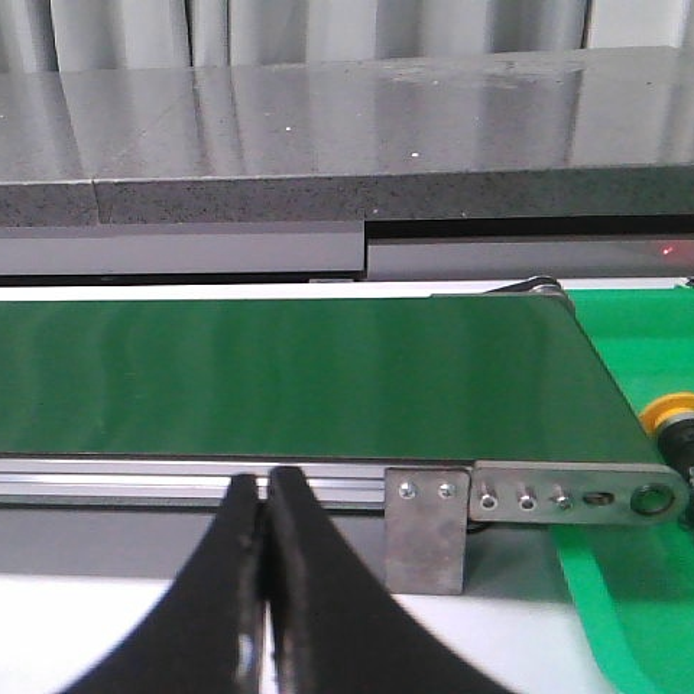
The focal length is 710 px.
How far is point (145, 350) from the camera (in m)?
0.380
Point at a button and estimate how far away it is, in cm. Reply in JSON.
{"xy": [686, 422], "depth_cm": 35.5}
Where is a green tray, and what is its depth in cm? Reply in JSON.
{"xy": [652, 580], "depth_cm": 31.1}
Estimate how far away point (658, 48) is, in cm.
104.9
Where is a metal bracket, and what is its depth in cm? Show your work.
Location: (424, 529)
Opposite edges: (385, 530), (466, 532)
Size in pixels = sqrt((466 - 385)^2 + (532 - 530)^2) = 81 px
Actual size: about 3.3 cm
Depth = focal length * actual size / size in pixels = 710 * 3.3 / 81 = 28.9 cm
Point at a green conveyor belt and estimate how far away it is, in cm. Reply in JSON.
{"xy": [190, 375], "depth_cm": 35.5}
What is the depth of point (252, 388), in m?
0.342
